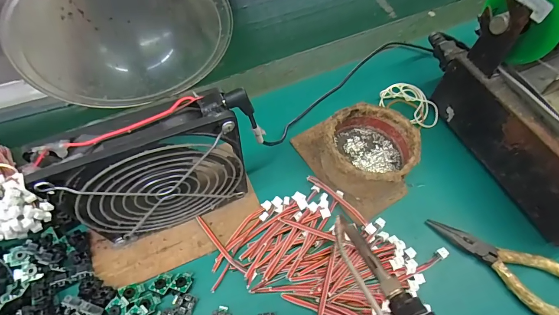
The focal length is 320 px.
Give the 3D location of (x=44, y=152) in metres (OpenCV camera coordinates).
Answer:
(-0.131, -0.003, 0.176)

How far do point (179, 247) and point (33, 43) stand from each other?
0.648ft

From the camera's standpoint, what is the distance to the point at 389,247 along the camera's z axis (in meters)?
0.26

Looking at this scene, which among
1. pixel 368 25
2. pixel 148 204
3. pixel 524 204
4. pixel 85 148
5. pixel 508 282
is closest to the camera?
pixel 85 148

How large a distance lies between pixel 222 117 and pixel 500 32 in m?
0.23

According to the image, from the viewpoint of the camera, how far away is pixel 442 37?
337 millimetres

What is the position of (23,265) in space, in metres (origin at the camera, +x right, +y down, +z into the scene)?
(-0.203, 0.085, 0.250)

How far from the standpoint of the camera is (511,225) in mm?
300

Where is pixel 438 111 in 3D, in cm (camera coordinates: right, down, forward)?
(17.2, -5.0, 34.3)

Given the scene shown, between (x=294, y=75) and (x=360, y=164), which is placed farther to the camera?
(x=294, y=75)

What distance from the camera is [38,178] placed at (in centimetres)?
16.8

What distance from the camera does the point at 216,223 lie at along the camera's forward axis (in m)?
0.28

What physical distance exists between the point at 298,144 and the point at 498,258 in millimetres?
200

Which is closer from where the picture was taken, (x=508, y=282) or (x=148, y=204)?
(x=148, y=204)

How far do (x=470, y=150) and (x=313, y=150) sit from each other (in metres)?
0.16

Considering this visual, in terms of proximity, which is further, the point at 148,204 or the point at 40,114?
the point at 40,114

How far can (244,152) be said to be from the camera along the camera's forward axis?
1.059ft

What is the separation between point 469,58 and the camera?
0.29 meters

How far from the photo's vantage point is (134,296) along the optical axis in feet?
0.79

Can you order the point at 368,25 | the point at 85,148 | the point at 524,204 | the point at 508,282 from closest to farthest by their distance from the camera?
the point at 85,148 → the point at 508,282 → the point at 524,204 → the point at 368,25

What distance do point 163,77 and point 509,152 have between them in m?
0.35

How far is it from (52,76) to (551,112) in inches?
16.28

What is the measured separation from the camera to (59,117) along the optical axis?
359 millimetres
